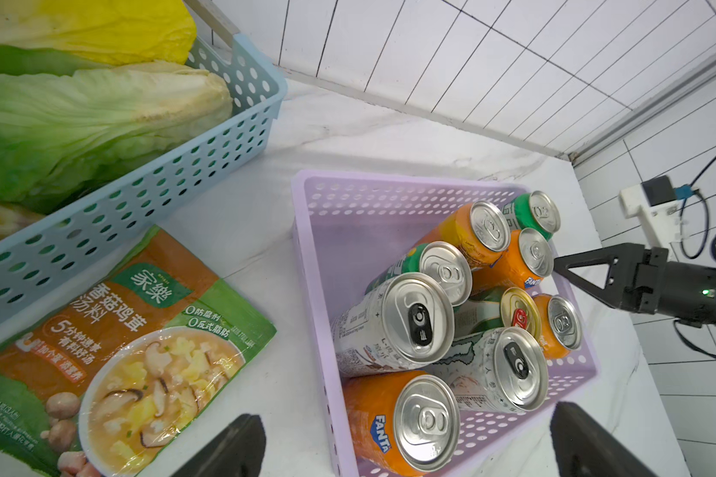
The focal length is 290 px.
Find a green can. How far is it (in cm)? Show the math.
Pixel: (533, 209)
Opposite edges: (522, 194), (540, 234)
Apparent span = sqrt((540 - 522)^2 + (234 - 194)^2) = 44 px
Real span ≈ 4.8 cm
Depth = focal length * real span / apparent span = 290 * 4.8 / 44 = 31.6 cm
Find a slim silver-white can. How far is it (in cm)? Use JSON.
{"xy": [392, 332], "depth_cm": 17.3}
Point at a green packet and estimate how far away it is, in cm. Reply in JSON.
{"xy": [88, 391], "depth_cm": 19.3}
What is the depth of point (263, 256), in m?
0.288
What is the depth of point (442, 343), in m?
0.187
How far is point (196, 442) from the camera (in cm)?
22.0
